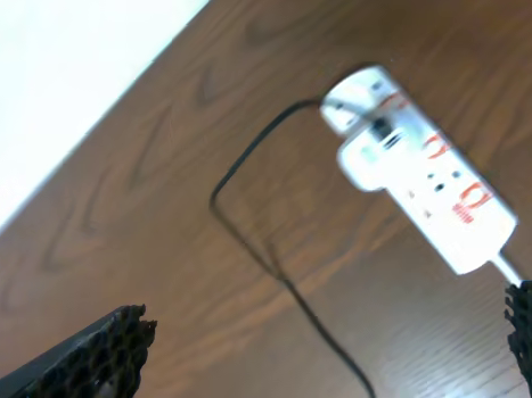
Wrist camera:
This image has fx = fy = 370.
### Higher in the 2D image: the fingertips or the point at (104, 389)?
the fingertips

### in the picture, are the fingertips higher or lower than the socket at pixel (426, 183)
lower

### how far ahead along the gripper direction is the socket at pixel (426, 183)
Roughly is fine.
about 23 centimetres

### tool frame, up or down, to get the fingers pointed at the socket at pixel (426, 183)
down

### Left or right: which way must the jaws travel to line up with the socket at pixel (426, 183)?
right

